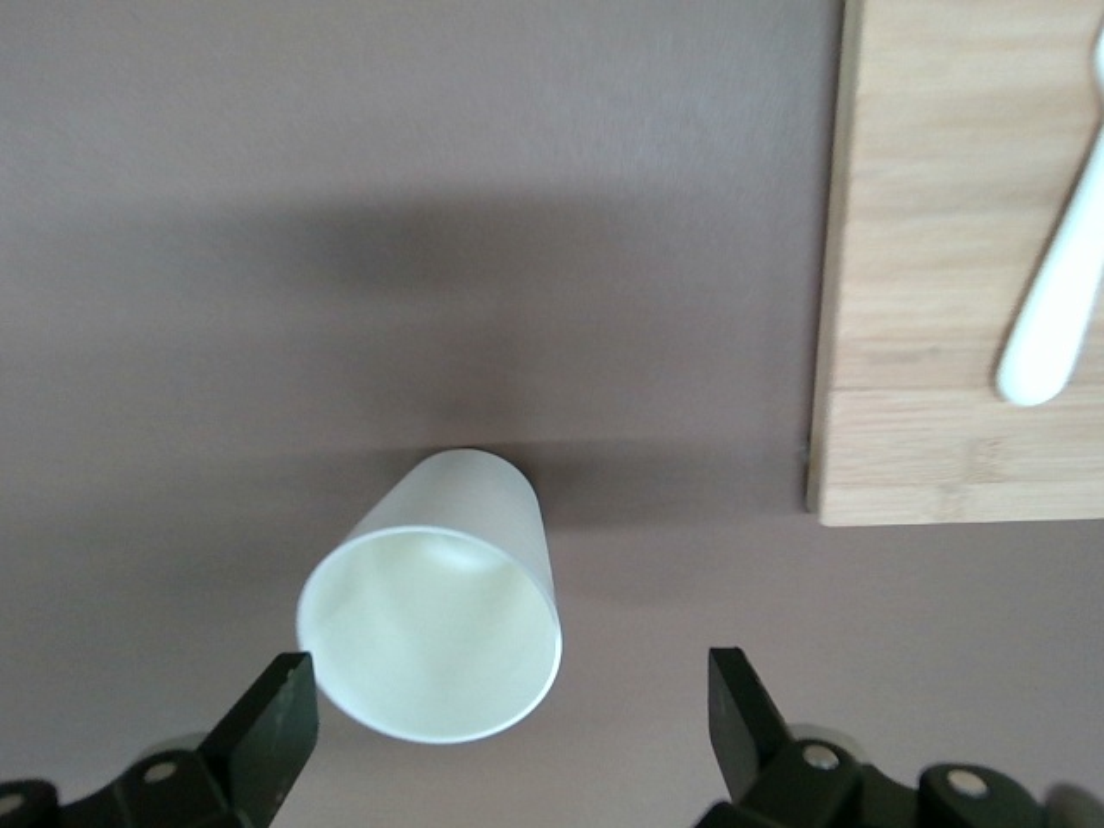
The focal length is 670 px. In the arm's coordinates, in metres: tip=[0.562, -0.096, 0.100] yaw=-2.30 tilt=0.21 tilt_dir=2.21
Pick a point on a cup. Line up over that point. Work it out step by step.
Cup: at (426, 621)
Where the gripper would land: (531, 518)
Error right in the image ≈ -0.036 m
Error up in the image ≈ -0.031 m
Image right, in the arm's axes = (cos(yaw), sin(yaw)) = (cos(-2.30), sin(-2.30)) = (-0.666, -0.746)
Image up, in the arm's axes = (-sin(yaw), cos(yaw)) = (0.746, -0.666)
Move = error right × image right + error up × image up = -0.036 × (-0.666, -0.746) + (-0.031) × (0.746, -0.666) = (0.001, 0.048) m
New position = tip + move = (0.562, -0.096) + (0.001, 0.048) = (0.563, -0.048) m
Distance to move = √(0.001² + 0.048²) = 0.048 m
Lined up before the move (within 0.02 m)? 0.048 ≥ 0.02, so no
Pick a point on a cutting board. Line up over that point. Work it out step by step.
Cutting board: at (968, 112)
Where the gripper would land: (531, 518)
Error right in the image ≈ 0.137 m
Error up in the image ≈ 0.132 m
Image right, in the arm's axes = (cos(yaw), sin(yaw)) = (cos(-2.30), sin(-2.30)) = (-0.666, -0.746)
Image up, in the arm's axes = (-sin(yaw), cos(yaw)) = (0.746, -0.666)
Move = error right × image right + error up × image up = 0.137 × (-0.666, -0.746) + 0.132 × (0.746, -0.666) = (0.007, -0.190) m
New position = tip + move = (0.562, -0.096) + (0.007, -0.190) = (0.569, -0.286) m
Distance to move = √(0.007² + (-0.190)²) = 0.190 m
Lined up before the move (within 0.02 m)? 0.190 ≥ 0.02, so no
